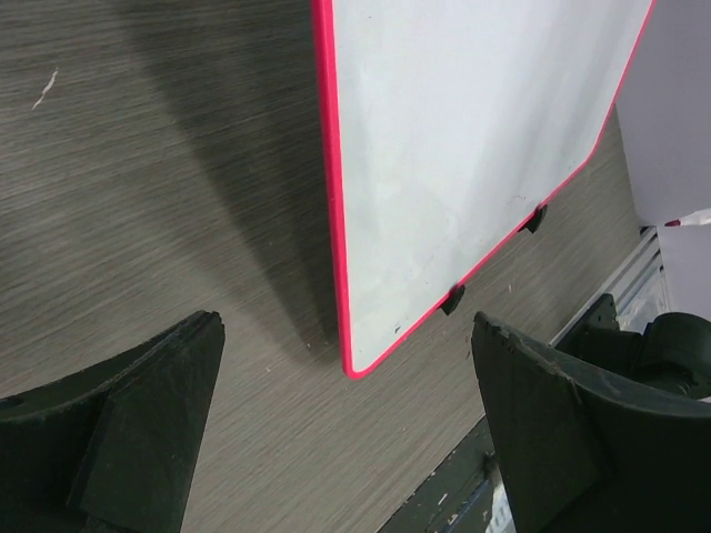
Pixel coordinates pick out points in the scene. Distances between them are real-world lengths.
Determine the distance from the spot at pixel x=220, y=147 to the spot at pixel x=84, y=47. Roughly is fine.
About 85 millimeters
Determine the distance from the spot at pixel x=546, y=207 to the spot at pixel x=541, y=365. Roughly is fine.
About 388 millimeters
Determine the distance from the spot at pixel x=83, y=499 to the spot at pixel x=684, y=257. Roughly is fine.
About 867 millimeters
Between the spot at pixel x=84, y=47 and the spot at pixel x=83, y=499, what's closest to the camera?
The spot at pixel x=83, y=499
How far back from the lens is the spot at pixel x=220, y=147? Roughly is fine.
About 275 millimeters
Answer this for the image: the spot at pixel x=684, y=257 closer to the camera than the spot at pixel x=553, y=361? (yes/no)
No
